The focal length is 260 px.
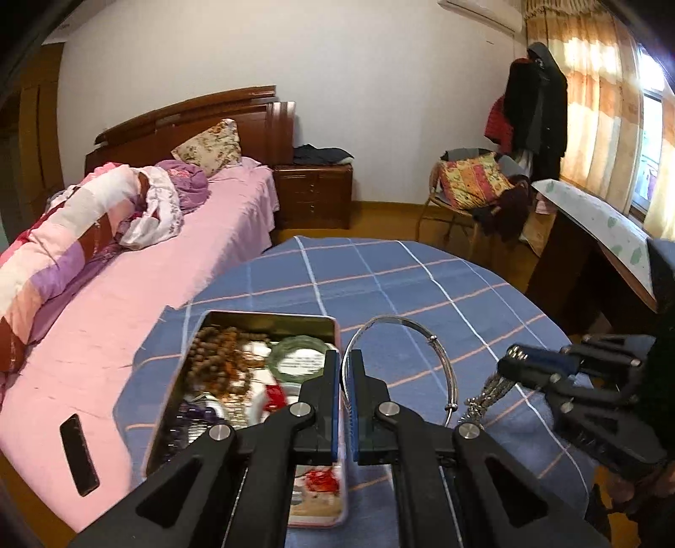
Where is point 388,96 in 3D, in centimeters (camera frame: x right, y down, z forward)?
(37.5, -151.0, 157.6)

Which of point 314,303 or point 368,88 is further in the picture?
point 368,88

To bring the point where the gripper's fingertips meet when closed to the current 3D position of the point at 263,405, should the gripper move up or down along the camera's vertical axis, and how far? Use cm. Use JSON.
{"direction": "down", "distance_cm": 6.9}

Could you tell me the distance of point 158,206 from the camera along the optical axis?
2.584 feet

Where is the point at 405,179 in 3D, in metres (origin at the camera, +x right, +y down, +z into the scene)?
(0.564, -0.964, 2.043)

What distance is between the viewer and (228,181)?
133.5 centimetres

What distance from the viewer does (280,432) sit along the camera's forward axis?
6.7cm

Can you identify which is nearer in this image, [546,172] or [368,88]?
[546,172]

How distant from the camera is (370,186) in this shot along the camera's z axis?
206.3 centimetres

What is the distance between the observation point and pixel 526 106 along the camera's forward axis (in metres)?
1.072

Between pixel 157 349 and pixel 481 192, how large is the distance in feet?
5.067

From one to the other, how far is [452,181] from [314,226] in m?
0.976

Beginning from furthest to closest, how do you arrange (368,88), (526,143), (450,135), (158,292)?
(450,135), (368,88), (526,143), (158,292)

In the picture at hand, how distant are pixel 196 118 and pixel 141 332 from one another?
1725 mm

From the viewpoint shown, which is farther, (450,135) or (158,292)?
(450,135)

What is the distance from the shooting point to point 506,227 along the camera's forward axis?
114.2 centimetres

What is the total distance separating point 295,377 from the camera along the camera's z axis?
0.236 m

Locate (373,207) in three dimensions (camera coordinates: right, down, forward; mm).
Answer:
(292, -728, 2169)

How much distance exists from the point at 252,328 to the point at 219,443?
8.89 inches

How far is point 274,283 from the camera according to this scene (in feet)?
1.197

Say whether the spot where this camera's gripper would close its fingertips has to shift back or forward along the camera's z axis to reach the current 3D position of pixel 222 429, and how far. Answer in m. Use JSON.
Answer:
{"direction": "back", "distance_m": 0.066}

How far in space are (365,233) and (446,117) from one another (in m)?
1.275

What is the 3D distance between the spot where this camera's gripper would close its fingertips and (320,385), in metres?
0.036

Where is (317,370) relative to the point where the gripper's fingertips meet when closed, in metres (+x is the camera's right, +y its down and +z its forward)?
(-0.024, 0.048, 0.132)

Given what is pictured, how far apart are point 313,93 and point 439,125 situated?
1060 millimetres

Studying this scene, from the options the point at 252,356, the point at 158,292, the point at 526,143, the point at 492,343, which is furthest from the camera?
the point at 526,143

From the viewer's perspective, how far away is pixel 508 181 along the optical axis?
1.172m
